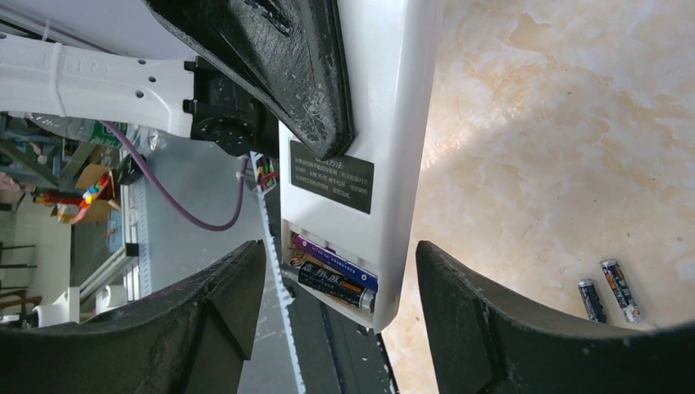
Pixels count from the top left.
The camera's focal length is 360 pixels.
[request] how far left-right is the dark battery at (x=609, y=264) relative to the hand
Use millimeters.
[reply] Right 186 millimeters.
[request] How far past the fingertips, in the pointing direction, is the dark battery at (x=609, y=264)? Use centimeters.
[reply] 4.1 centimeters.
